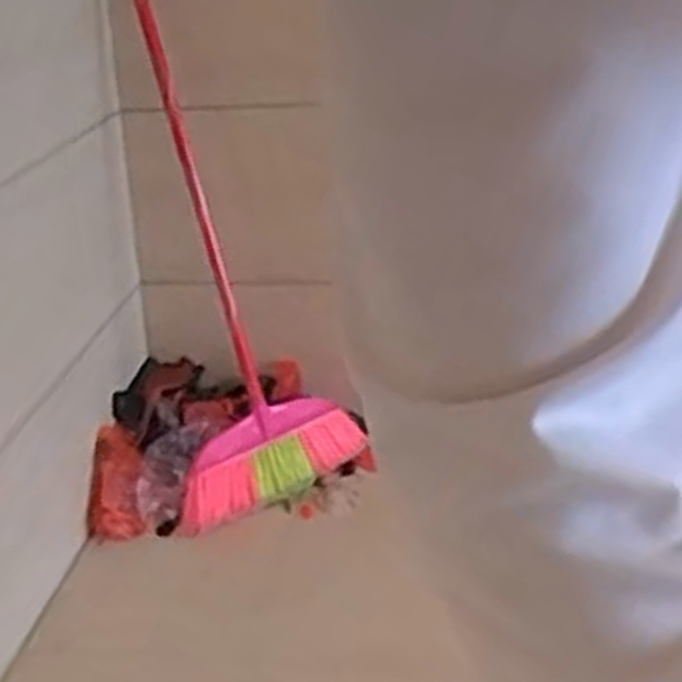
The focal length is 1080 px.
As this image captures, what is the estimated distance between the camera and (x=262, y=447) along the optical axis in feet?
5.047

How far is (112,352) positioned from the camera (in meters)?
1.546

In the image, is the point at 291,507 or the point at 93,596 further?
the point at 291,507

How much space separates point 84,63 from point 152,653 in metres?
0.762

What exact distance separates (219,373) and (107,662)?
0.515m

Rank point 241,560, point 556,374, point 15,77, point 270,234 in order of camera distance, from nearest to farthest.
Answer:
point 556,374, point 15,77, point 241,560, point 270,234

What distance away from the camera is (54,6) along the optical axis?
4.415 feet

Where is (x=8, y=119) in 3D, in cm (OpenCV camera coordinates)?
(-40.6, -27.0, 129.4)

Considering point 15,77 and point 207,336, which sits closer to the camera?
point 15,77

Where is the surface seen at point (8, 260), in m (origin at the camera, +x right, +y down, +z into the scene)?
(-0.398, -0.096, 1.281)

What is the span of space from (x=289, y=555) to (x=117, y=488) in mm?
253

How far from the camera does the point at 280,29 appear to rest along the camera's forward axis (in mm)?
1611

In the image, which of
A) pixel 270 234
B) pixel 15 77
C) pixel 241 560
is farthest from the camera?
pixel 270 234

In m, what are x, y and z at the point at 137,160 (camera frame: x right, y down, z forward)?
(-0.299, -0.264, 1.563)

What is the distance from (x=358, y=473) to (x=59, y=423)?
1.431 ft

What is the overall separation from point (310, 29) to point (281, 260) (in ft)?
1.205

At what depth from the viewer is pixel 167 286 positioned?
1.641 metres

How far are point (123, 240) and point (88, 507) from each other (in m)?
0.383

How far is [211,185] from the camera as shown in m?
1.493

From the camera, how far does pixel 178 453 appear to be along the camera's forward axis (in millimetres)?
1541

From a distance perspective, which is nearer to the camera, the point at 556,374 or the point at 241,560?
the point at 556,374

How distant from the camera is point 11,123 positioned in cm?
129.7

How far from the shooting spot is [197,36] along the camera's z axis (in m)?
1.482
